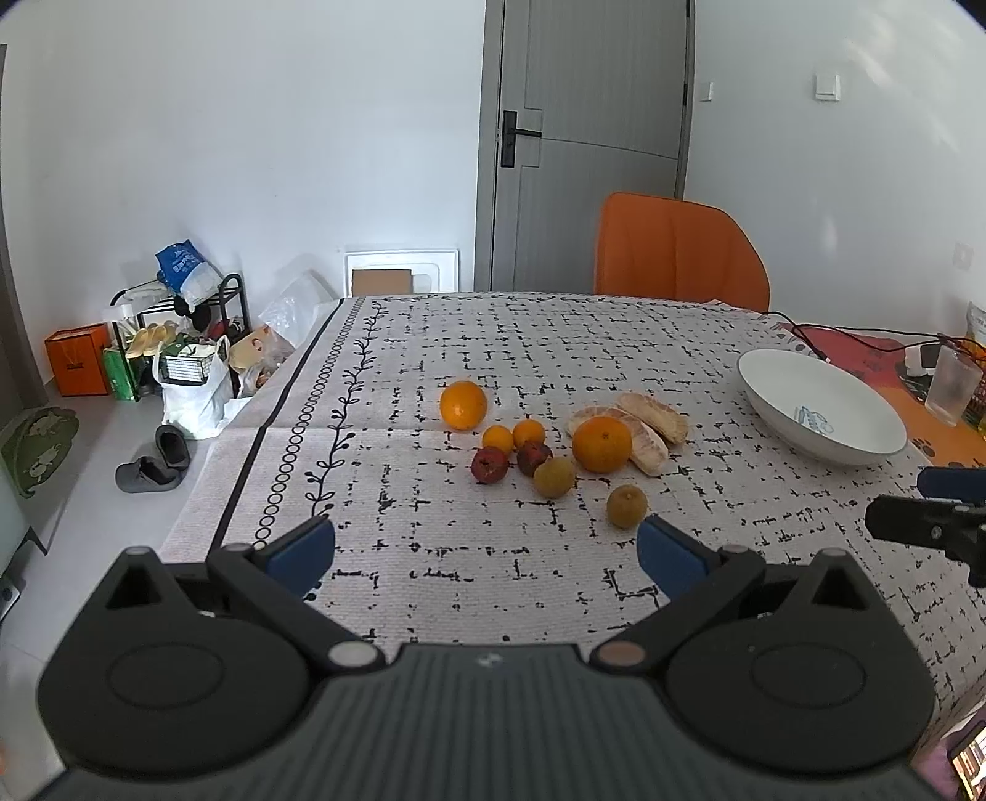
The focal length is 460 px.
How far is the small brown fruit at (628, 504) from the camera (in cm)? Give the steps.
Real span ≈ 2.8 cm
Opposite edges: (611, 522), (642, 491)
Span in the image = √((642 - 611)² + (522 - 491)²) = 44 px
Depth = focal length · real span / span in the image = 460 · 2.8 / 44 = 29.3 cm
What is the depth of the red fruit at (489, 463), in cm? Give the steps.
Real span ≈ 2.6 cm
Opposite edges: (485, 483), (494, 447)
Span in the image = √((494 - 485)² + (483 - 447)²) = 37 px
Depth = focal length · real span / span in the image = 460 · 2.6 / 37 = 32.3 cm
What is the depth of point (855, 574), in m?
0.069
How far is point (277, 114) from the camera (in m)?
1.385
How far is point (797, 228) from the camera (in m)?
1.073
